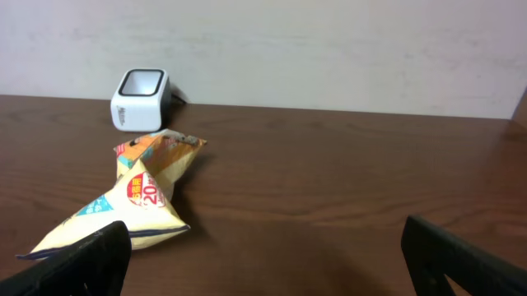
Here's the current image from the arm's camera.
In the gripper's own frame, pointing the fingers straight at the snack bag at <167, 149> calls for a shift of 11.0cm to the left and 6.0cm down.
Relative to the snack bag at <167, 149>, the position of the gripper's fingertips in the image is lower.
